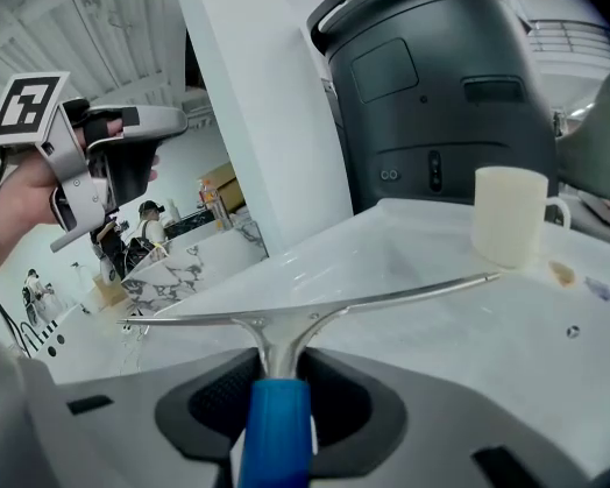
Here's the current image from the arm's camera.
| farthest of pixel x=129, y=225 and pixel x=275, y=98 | Pixel x=129, y=225. |
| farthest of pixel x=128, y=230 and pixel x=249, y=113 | Pixel x=128, y=230. |
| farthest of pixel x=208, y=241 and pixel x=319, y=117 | Pixel x=208, y=241. |
